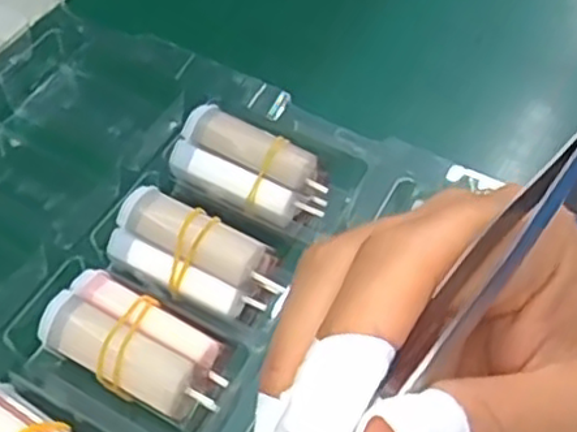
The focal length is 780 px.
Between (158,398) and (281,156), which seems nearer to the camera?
(158,398)

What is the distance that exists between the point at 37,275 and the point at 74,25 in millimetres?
149

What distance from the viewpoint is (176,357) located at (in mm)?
281

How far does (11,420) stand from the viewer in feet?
0.869

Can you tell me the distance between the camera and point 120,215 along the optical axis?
318 mm

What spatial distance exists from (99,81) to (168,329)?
0.166 meters

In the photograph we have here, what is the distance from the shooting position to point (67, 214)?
0.353m

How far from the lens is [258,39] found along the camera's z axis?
1.280 meters

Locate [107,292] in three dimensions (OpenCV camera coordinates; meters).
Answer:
(-0.070, 0.029, 0.297)

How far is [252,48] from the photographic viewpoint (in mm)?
1294

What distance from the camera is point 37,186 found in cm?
36.2

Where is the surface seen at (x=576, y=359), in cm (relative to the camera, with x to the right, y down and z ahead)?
(6.4, 3.2, 17.9)

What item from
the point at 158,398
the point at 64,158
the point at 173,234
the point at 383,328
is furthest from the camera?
the point at 64,158

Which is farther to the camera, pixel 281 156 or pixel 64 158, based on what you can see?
pixel 64 158

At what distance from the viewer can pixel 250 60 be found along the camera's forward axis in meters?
1.292

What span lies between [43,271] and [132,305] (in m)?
0.062

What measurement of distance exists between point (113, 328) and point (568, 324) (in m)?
0.165

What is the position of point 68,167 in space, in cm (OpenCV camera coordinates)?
(-10.6, -2.4, 36.9)

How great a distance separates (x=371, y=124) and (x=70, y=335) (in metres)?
1.152

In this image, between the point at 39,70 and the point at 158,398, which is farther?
the point at 39,70

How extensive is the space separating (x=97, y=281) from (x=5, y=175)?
0.100 meters

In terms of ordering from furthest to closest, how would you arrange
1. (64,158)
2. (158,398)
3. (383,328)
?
1. (64,158)
2. (158,398)
3. (383,328)

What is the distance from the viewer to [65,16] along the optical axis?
40.4 centimetres
